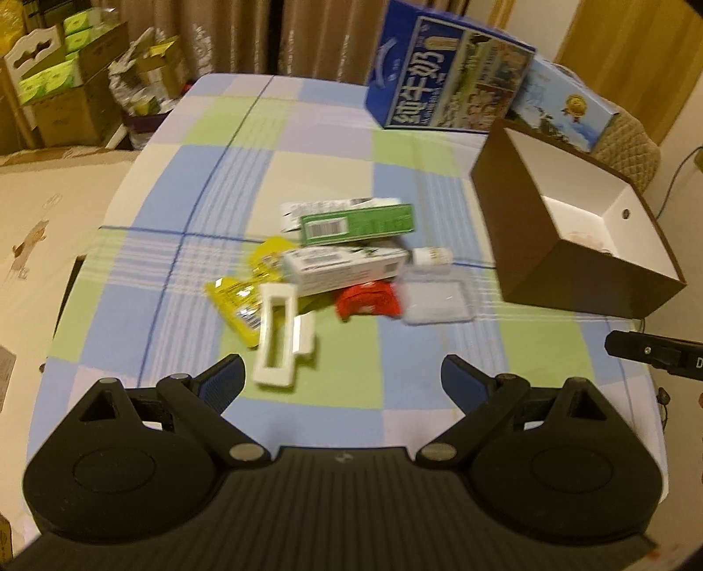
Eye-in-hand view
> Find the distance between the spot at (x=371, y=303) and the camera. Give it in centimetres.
Approx. 32.1 centimetres.
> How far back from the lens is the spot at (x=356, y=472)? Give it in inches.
Approx. 2.2 inches.
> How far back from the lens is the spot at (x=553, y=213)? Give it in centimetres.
Approx. 49.5 centimetres.
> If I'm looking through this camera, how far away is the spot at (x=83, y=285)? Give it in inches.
Approx. 11.2 inches.
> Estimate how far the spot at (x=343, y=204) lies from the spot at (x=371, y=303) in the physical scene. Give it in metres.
Approx. 0.138 metres.
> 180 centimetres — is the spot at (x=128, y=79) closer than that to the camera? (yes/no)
Yes.
